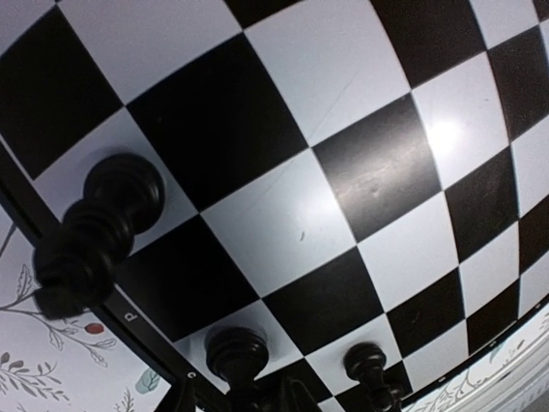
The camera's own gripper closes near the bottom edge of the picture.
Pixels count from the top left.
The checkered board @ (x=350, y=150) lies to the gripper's right.
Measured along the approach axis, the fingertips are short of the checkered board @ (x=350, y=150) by 0.6in.
